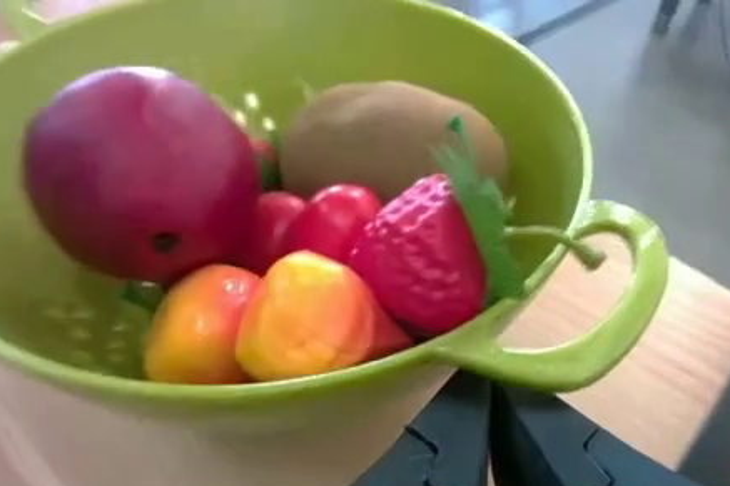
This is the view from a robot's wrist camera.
**Question:** For alignment with the strawberry located at (425, 251), how should the TCP move across and up or down in its own frame?
**Answer:** Roughly 1.5 cm to the left and 2.3 cm up.

**Question:** left/right + up/down from the tool axis to the kiwi located at (375, 136)
**Answer:** Roughly 3.1 cm to the left and 4.4 cm up.

